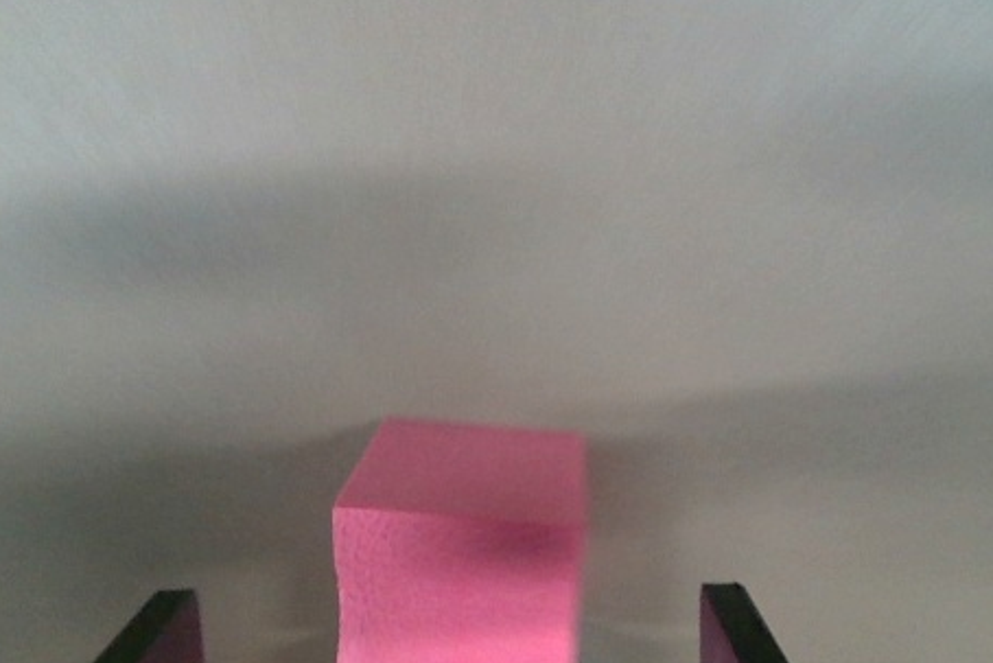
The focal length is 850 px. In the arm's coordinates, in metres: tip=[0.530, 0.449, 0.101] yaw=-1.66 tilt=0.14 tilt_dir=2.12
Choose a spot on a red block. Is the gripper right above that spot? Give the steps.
Red block: at (460, 583)
Where the gripper would land: (482, 505)
Gap right in the picture ≈ -0.005 m
Gap up in the picture ≈ -0.015 m
Picture right, in the arm's axes = (cos(yaw), sin(yaw)) = (cos(-1.66), sin(-1.66)) = (-0.089, -0.996)
Picture up, in the arm's axes = (-sin(yaw), cos(yaw)) = (0.996, -0.089)
Move = gap right * picture right + gap up * picture up = -0.005 * (-0.089, -0.996) + (-0.015) * (0.996, -0.089) = (-0.014, 0.006) m
New position = tip + move = (0.530, 0.449) + (-0.014, 0.006) = (0.516, 0.455) m
Distance to move = sqrt((-0.014)^2 + 0.006^2) = 0.015 m
Lined up (within 0.02 m)? 0.015 < 0.02, so yes
